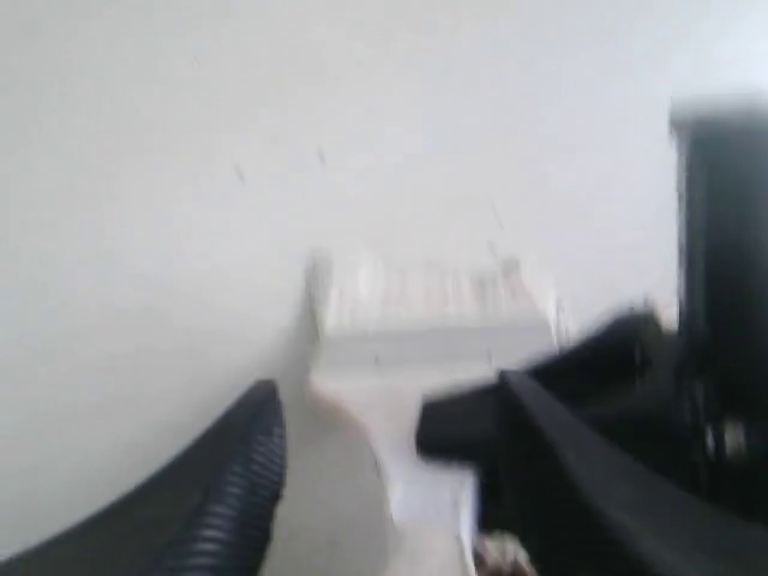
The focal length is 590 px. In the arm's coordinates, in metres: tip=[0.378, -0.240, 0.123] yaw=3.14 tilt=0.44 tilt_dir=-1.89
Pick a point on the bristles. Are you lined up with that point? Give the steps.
Bristles: pixel (420, 295)
Spot straight below the gripper: (338, 352)
Gap right in the picture ≈ 0.037 m
Gap up in the picture ≈ 0.025 m
Picture right, in the arm's axes = (cos(yaw), sin(yaw)) = (cos(3.14), sin(3.14)) = (-1.000, 0.002)
Picture up, in the arm's axes = (-sin(yaw), cos(yaw)) = (-0.002, -1.000)
Move = gap right × picture right + gap up × picture up = 0.037 × (-1.000, 0.002) + 0.025 × (-0.002, -1.000) = (-0.037, -0.025) m
Goal = tip + move = (0.378, -0.240) + (-0.037, -0.025) = (0.341, -0.265) m
Length of the move = √((-0.037)² + (-0.025)²) = 0.045 m
Lined up (within 0.02 m)? 0.045 ≥ 0.02, so no
